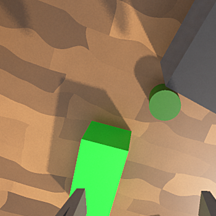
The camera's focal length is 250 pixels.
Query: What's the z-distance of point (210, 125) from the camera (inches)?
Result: 5.7 inches.
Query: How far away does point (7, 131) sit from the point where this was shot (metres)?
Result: 0.167 metres.
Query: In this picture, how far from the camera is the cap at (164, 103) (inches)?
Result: 5.1 inches.
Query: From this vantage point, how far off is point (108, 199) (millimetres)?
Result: 143 millimetres.
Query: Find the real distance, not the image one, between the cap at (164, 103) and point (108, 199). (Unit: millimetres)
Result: 65 millimetres.
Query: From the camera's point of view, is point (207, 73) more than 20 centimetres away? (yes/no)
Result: No.
